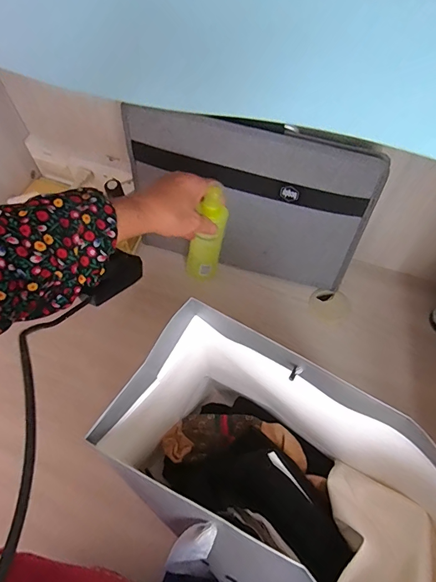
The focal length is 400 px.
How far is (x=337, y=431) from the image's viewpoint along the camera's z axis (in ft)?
1.468

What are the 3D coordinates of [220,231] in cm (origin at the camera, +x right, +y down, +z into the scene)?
(0.3, -7.6, 50.8)

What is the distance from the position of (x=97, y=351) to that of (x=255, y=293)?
10.09 inches

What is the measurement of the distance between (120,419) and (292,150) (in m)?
0.325

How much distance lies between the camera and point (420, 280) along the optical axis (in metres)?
0.612

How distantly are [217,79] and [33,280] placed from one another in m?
0.243

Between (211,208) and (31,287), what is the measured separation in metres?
0.221

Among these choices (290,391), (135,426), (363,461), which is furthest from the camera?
(290,391)

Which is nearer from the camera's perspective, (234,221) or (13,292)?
(13,292)

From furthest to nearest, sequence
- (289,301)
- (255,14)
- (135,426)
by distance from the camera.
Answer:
(289,301) > (135,426) > (255,14)

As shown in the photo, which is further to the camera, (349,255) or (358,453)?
(349,255)

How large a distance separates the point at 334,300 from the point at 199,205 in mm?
269

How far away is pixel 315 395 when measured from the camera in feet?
1.529

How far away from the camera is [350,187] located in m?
0.451

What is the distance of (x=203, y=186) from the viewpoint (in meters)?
0.440

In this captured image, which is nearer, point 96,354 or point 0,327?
point 0,327

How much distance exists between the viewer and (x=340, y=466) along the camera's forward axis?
16.80 inches

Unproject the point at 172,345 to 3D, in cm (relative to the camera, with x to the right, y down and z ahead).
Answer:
(-3.9, 4.8, 34.8)

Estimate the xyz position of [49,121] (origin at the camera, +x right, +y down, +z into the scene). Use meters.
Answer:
(-0.262, -0.263, 0.622)

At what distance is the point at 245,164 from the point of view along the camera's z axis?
1.575 feet

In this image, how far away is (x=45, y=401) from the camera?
1.806 feet

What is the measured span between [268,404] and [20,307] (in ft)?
0.980

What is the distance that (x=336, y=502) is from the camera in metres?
0.395
